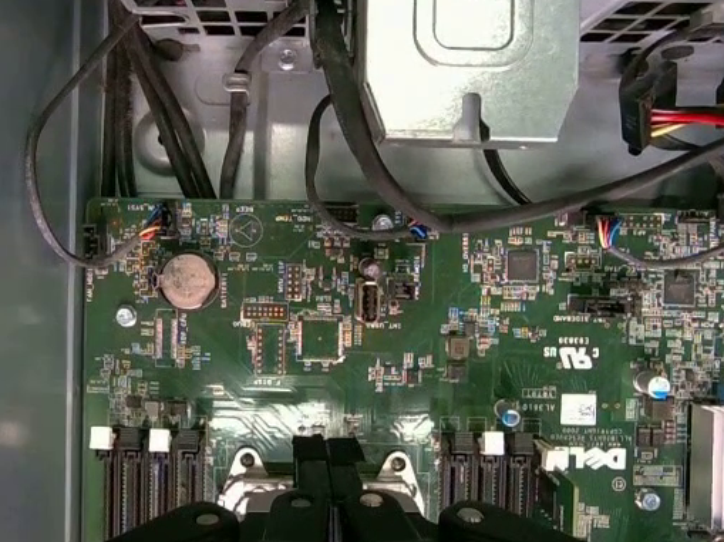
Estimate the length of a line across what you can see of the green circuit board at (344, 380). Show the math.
Actual size: about 23.3 cm
Opposite edges: (84, 369), (709, 397)
Apparent size = sqrt((709 - 84)^2 + (397 - 369)^2) = 626 px
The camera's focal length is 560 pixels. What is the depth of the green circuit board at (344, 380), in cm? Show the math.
Depth = focal length * actual size / apparent size = 560 * 23.3 / 626 = 20.8 cm
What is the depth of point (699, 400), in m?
0.206
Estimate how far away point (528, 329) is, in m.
0.207
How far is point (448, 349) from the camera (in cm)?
20.8
